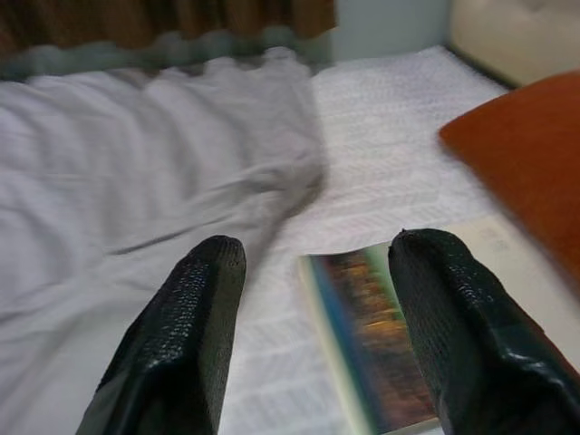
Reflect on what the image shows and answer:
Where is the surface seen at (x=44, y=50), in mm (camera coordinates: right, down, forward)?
(-645, -438, 931)

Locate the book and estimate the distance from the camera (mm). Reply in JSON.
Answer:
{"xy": [371, 354], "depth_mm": 356}

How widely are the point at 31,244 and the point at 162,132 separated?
12.27 inches

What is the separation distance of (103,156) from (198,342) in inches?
27.63

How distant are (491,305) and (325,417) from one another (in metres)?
0.301

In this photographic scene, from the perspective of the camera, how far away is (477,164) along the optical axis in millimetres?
525

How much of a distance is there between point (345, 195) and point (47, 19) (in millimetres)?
856

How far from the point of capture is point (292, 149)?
630mm

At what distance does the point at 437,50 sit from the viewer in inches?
39.09

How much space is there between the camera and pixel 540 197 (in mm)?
420

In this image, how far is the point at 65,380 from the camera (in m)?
0.302

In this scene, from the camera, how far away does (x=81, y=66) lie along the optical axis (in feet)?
3.148

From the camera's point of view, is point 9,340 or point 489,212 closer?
point 9,340

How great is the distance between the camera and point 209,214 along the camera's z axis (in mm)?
442

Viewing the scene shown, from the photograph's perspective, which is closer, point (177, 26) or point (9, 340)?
point (9, 340)

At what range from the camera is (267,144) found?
65.6 cm

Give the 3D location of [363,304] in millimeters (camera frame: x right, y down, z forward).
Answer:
(76, 93, 399)
